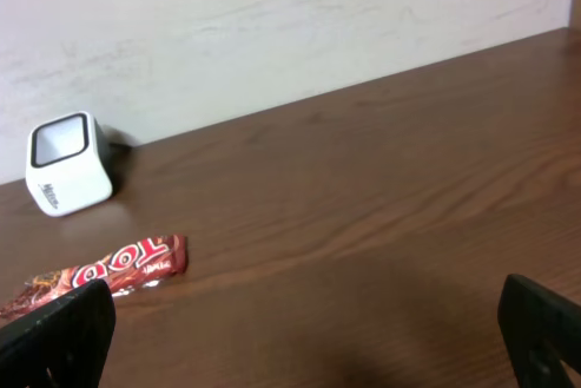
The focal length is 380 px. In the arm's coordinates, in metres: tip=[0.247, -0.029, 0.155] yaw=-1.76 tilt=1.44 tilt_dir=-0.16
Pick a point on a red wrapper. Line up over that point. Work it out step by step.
Red wrapper: pixel (149, 260)
Where the gripper would land: below the image
Gap right in the image ≈ -0.171 m
Gap up in the image ≈ 0.183 m
Image right, in the arm's axes = (cos(yaw), sin(yaw)) = (cos(-1.76), sin(-1.76)) = (-0.188, -0.982)
Image up, in the arm's axes = (-sin(yaw), cos(yaw)) = (0.982, -0.188)
Move = gap right · image right + gap up · image up = -0.171 · (-0.188, -0.982) + 0.183 · (0.982, -0.188) = (0.212, 0.134) m
Target = tip + move = (0.247, -0.029) + (0.212, 0.134) = (0.459, 0.105) m
Distance to move = √(0.212² + 0.134²) = 0.251 m
Lined up before moving (within 0.02 m)? 0.251 ≥ 0.02, so no
